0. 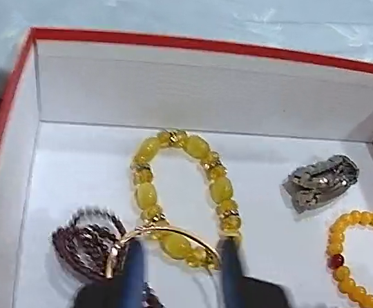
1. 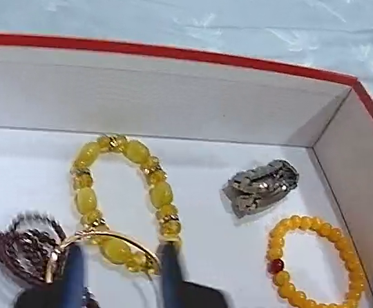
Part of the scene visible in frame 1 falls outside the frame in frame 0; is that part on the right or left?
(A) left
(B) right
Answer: B
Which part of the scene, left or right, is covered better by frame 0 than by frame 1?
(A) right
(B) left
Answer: B
